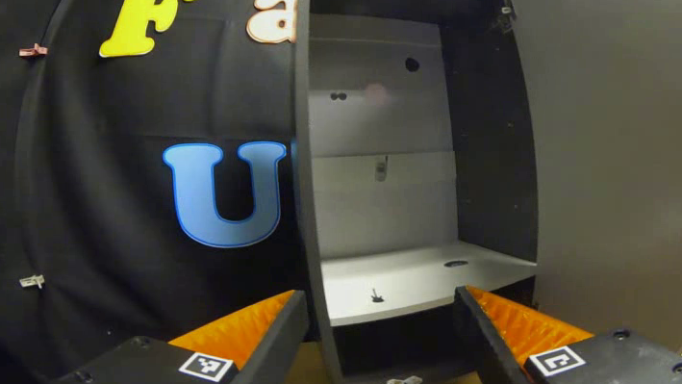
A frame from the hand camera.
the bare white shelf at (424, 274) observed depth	49.4 centimeters
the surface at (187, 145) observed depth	71.6 centimeters
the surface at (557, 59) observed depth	32.0 centimeters
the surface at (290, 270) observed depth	82.0 centimeters
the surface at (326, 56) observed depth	61.0 centimeters
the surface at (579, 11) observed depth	25.1 centimeters
